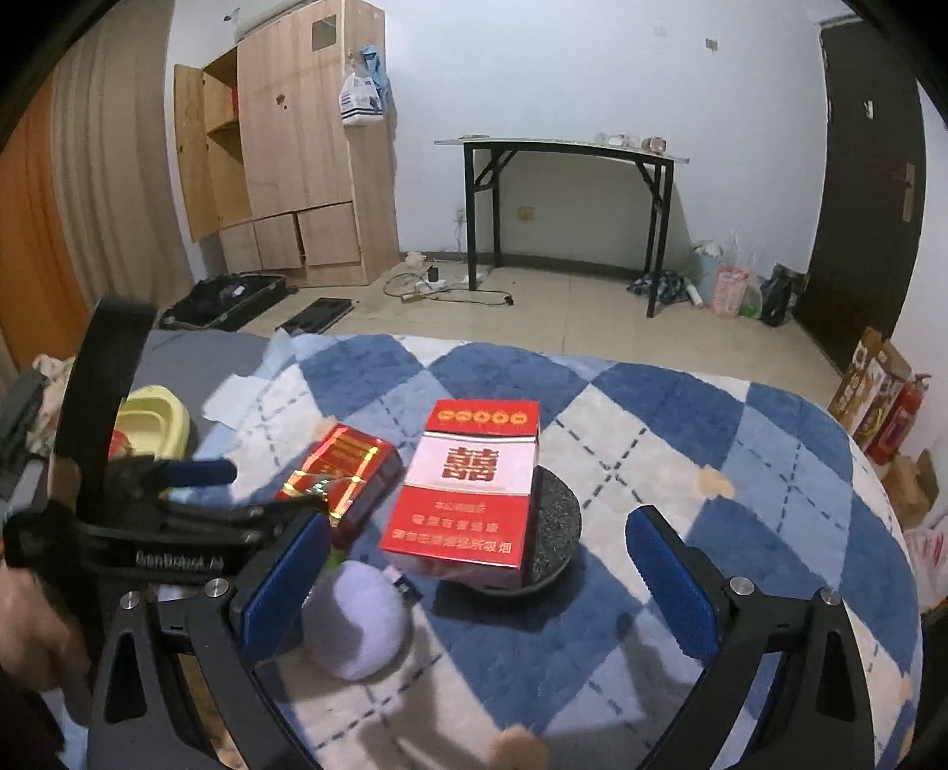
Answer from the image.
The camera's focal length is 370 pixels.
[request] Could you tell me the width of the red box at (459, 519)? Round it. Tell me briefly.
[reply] The width of the red box at (459, 519) is 2 inches.
